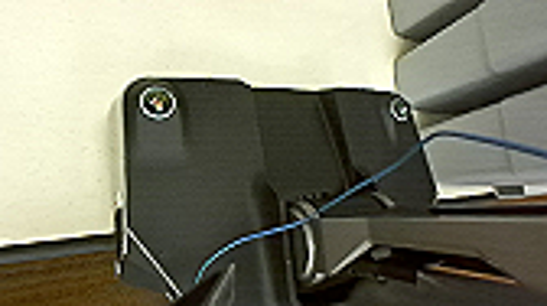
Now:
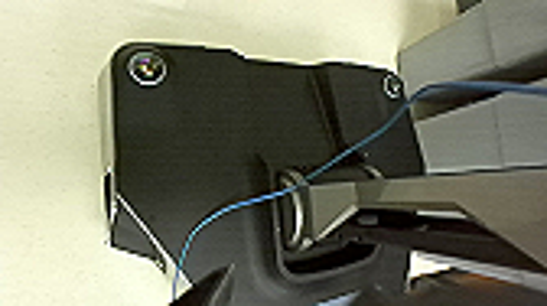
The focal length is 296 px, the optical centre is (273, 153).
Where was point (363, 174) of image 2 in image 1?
[375, 203]
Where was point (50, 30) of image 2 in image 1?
[64, 67]
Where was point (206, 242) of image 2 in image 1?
hidden
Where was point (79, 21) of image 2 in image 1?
[92, 57]
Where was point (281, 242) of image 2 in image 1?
[293, 275]
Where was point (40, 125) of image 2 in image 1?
[53, 158]
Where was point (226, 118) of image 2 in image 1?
[235, 149]
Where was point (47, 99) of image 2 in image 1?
[60, 133]
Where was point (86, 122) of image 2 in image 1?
[97, 154]
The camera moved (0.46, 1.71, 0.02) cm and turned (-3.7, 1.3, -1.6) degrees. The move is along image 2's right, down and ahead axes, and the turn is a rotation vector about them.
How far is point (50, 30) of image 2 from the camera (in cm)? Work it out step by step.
Match in image 1: (64, 67)
Lens distortion: small
Without the rotation = (64, 67) rotated by (3.7, -1.3, 1.6) degrees = (52, 38)
Shift in y = 38 - 30 = 8 px, too small to triangulate
Depth ≈ 66.4 cm
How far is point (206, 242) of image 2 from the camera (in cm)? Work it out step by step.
Match in image 1: hidden, so can't triangulate
Depth ≈ 43.2 cm
